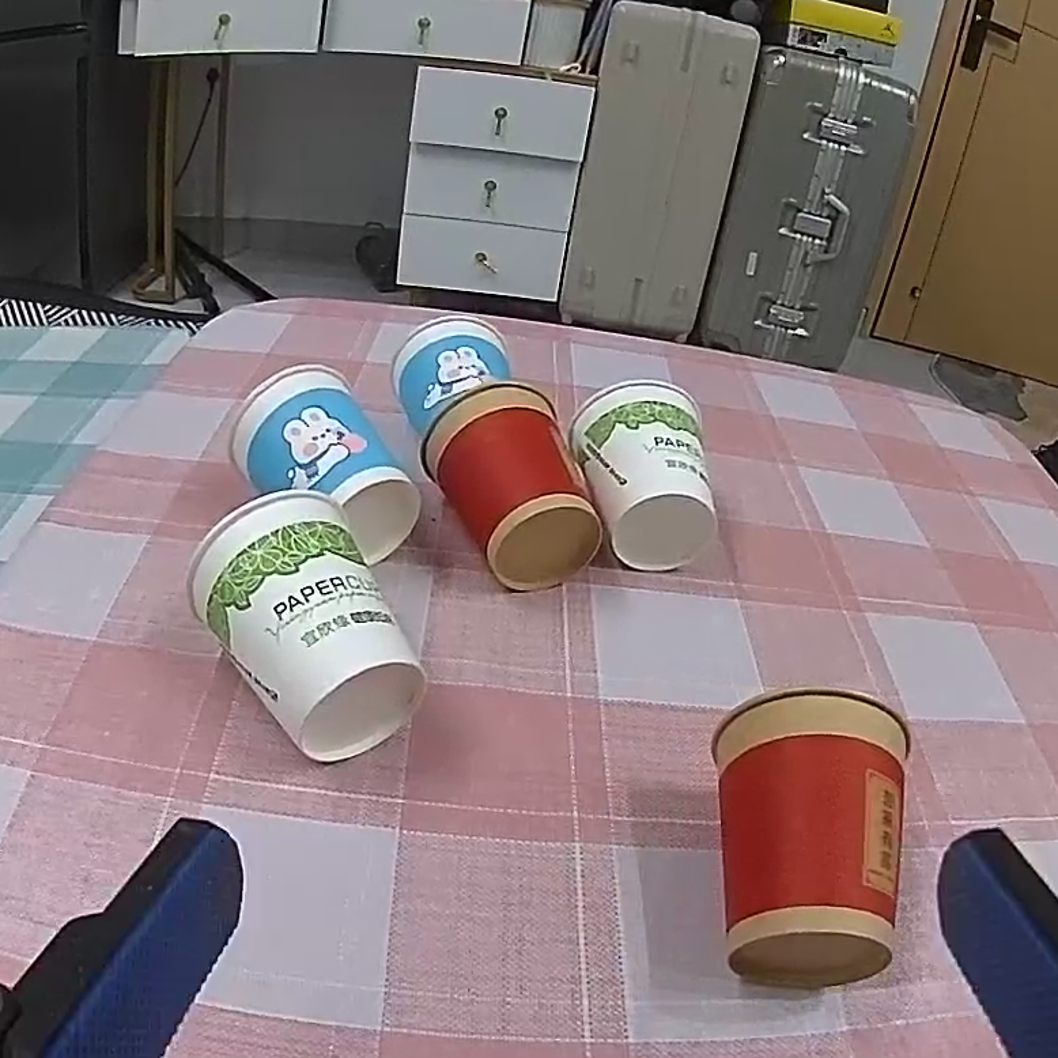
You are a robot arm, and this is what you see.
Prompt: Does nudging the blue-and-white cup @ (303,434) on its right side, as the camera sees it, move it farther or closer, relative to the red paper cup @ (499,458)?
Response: Farther

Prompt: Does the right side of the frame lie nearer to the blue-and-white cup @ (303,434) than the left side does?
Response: No

